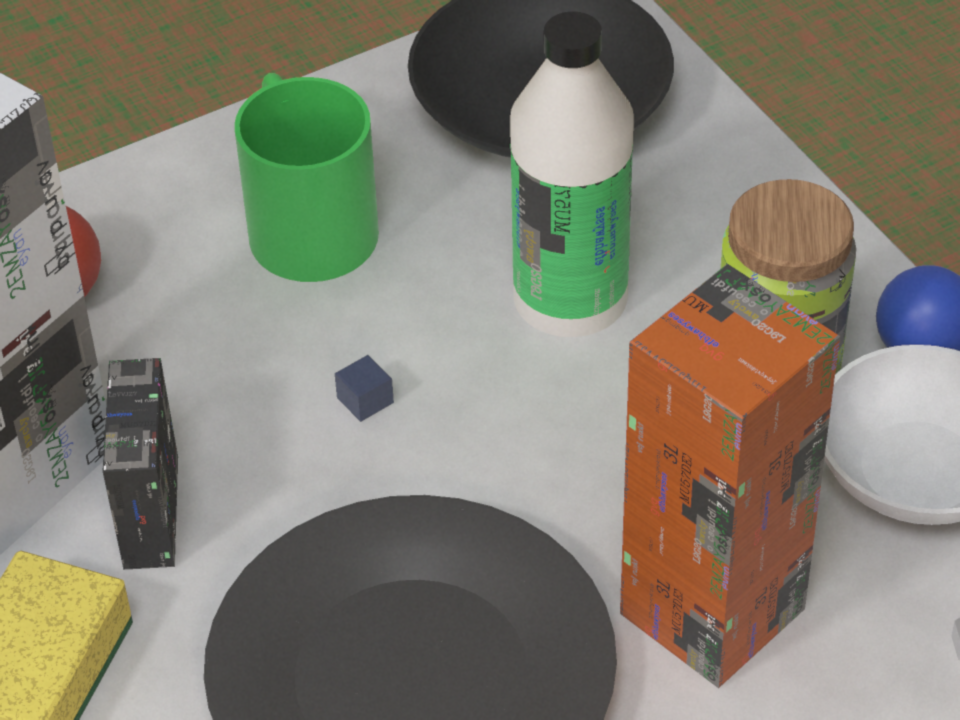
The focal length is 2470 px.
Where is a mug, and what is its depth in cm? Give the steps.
Location: (307, 201)
Opposite edges: (298, 77), (314, 281)
Span in pixels = sqrt((314 - 298)^2 + (281 - 77)^2) = 205 px
Physical span ≈ 11.8 cm
Distance from the camera = focal length * physical span / span in pixels = 2470 * 11.8 / 205 = 142.2 cm
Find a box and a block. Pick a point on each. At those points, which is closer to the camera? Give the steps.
Box: pixel (723, 471), depth ≈ 112.0 cm
Block: pixel (364, 388), depth ≈ 134.9 cm
Comparison: 112.0 < 134.9
Answer: box
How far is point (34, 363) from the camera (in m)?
1.252
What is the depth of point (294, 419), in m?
1.365
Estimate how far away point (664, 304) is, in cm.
141.7
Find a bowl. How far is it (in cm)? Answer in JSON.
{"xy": [505, 52], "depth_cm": 155.7}
